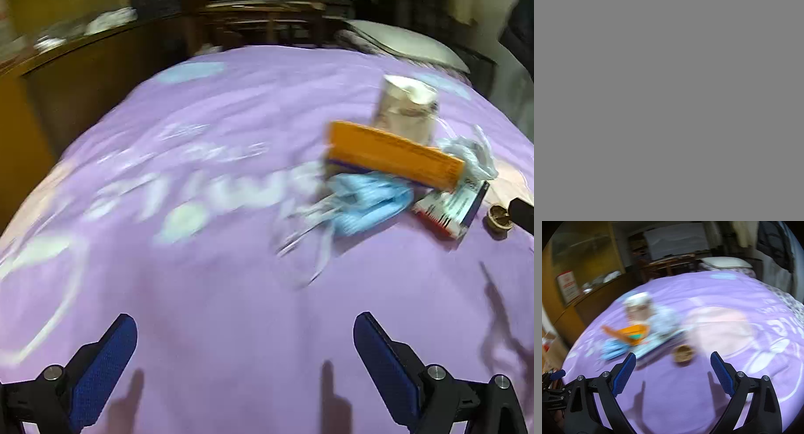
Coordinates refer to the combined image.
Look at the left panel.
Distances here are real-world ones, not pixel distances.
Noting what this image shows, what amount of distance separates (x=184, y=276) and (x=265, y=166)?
0.125 meters

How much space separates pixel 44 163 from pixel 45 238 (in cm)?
23.3

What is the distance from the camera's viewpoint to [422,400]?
5.5 centimetres

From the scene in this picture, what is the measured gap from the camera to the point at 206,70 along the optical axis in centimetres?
50.0

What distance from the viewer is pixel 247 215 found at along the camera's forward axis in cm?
20.2

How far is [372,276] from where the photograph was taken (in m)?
0.165

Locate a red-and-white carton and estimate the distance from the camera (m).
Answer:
(449, 207), 0.178 m

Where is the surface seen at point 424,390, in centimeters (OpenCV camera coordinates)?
(4.9, 5.0, 5.9)

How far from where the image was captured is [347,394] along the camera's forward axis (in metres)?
0.116

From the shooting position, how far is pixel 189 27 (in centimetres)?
98.1

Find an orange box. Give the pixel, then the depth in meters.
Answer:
(395, 155), 0.170 meters

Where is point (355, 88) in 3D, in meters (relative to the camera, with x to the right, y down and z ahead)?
(0.147, -0.214, 0.397)

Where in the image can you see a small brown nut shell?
(499, 217)

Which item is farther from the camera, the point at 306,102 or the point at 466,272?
the point at 306,102

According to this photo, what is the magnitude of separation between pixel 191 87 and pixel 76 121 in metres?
0.215

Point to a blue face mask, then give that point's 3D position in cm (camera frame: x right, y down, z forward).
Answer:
(364, 204), at (6.6, -0.9, 17.7)

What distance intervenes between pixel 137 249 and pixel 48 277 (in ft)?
0.279

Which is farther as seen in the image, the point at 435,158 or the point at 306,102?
the point at 306,102

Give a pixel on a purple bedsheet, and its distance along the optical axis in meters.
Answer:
(223,292), 0.159 meters

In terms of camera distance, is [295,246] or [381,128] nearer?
[295,246]

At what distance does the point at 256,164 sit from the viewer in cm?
24.5

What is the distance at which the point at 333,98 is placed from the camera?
0.356 meters

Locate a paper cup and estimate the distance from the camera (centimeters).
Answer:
(405, 106), 20.1 centimeters
